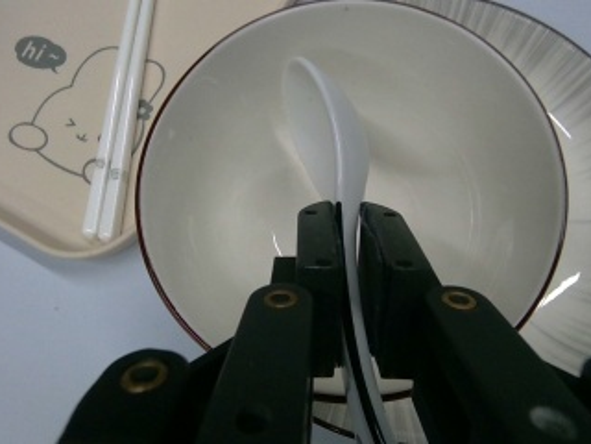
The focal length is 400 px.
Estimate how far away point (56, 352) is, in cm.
17.2
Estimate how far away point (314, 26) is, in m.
0.128
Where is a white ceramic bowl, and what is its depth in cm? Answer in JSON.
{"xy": [497, 163], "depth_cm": 13.1}
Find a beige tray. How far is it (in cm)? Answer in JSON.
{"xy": [19, 56], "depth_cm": 21.6}
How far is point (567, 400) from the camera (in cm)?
4.9
